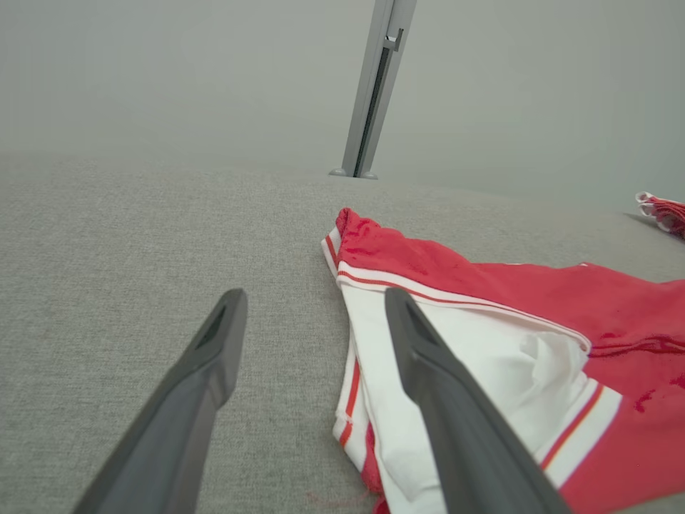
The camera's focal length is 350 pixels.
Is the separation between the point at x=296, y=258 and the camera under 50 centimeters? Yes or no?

Yes

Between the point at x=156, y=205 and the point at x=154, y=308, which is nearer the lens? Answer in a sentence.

The nearer one is the point at x=154, y=308.

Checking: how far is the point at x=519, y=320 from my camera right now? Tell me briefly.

Around 22.8 centimeters.

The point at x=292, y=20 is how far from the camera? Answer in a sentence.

The point at x=292, y=20 sits about 59.3 centimeters away.

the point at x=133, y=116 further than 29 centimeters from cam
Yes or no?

Yes

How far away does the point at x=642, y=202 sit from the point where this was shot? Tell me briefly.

Around 51.2 centimeters.

